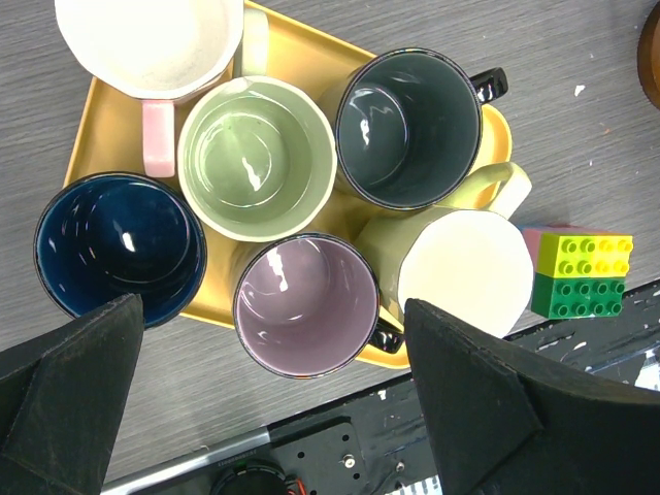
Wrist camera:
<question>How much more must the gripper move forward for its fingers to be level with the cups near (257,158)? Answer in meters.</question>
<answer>0.177 meters along the approach axis.</answer>
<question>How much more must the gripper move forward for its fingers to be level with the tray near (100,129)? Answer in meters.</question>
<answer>0.177 meters along the approach axis.</answer>
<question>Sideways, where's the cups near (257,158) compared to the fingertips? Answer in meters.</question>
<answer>Approximately 0.013 meters to the left.</answer>
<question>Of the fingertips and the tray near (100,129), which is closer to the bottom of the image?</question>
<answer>The fingertips are nearer the bottom of the image than the tray near (100,129).</answer>
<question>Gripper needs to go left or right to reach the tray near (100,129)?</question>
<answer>I'm going with left.</answer>
